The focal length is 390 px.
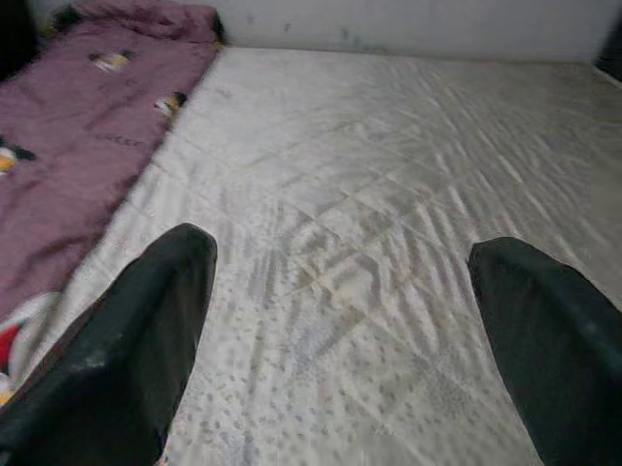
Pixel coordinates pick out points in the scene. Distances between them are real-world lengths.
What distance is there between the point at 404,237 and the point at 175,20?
0.949m

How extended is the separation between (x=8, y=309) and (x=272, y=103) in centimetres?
68.2

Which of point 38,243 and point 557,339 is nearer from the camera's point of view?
point 557,339

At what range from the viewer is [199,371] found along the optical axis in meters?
0.434

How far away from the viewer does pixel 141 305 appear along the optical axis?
63mm

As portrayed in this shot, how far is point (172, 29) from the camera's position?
1118mm

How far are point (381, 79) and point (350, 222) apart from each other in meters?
0.643

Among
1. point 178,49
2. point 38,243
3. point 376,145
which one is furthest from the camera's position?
point 178,49

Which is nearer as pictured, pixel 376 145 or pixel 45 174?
pixel 45 174

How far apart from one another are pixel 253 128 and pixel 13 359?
588 mm

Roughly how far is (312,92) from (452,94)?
380 millimetres

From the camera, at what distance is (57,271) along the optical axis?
504 mm

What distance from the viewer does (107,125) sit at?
0.779 metres

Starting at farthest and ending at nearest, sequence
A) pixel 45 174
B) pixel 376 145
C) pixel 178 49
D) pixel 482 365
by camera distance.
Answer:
pixel 178 49
pixel 376 145
pixel 45 174
pixel 482 365

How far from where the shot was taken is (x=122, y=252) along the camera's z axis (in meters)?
0.559

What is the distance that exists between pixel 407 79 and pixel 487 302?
1.143 metres

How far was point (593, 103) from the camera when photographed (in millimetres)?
1069

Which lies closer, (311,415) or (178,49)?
(311,415)

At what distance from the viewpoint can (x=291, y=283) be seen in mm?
534

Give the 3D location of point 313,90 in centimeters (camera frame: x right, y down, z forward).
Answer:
(0.3, -35.8, 101.3)

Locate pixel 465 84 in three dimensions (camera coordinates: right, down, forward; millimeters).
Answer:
(435, -412, 1118)

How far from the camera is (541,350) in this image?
0.240 feet

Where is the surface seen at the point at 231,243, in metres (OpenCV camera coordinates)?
(-0.119, 0.020, 0.585)
